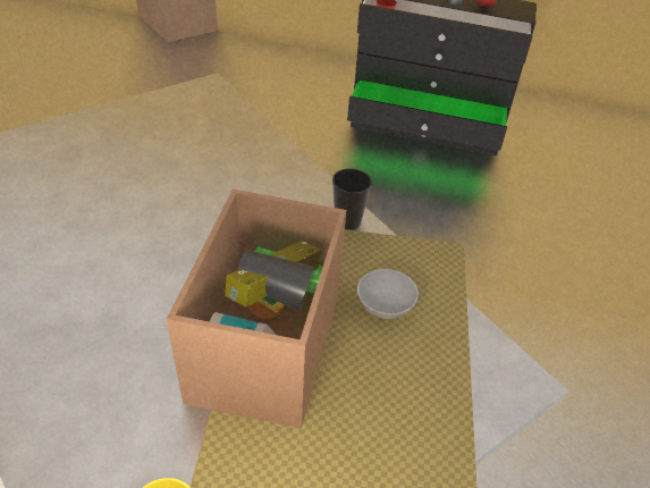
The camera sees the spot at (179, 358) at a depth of 0.99 m.
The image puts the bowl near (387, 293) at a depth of 1.28 m.
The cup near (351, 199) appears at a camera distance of 1.34 m.
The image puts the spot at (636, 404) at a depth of 1.89 m.
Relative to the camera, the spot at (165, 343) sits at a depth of 1.17 m.
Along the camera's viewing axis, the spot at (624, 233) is 2.45 m out.
